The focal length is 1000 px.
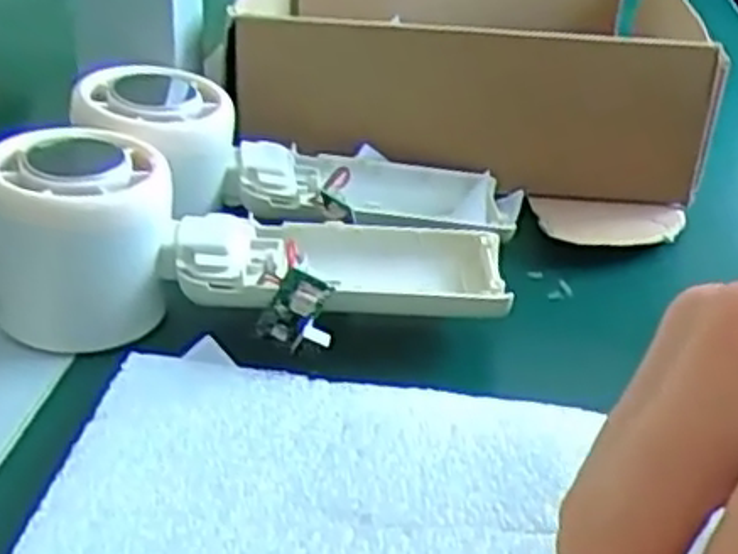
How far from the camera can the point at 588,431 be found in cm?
28.1

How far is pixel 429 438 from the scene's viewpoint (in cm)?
27.6

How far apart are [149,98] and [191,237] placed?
63mm

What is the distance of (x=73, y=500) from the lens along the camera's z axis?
0.827ft

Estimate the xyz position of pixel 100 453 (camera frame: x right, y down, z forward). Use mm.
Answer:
(-70, 46, 266)

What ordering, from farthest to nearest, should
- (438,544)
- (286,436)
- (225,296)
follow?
(225,296) > (286,436) > (438,544)

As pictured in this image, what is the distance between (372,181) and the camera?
0.410 metres

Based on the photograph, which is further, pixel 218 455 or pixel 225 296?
pixel 225 296

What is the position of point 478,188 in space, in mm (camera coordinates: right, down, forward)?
(46, -37, 415)

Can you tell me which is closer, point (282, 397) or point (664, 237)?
point (282, 397)

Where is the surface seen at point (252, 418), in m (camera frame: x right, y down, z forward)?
(-0.032, 0.039, 0.281)

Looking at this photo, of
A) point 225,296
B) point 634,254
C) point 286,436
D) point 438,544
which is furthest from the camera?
point 634,254

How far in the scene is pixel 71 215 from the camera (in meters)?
0.298

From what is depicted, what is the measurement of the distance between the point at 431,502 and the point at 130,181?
0.134 meters

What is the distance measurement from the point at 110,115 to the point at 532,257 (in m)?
0.163

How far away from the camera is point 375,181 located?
1.346 ft

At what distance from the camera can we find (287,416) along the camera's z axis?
0.283 meters

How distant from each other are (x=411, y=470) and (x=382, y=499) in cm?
1.3

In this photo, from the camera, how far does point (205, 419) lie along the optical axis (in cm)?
27.9

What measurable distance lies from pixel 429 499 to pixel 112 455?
0.275 feet

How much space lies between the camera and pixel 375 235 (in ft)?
1.143

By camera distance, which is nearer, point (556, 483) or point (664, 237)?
point (556, 483)
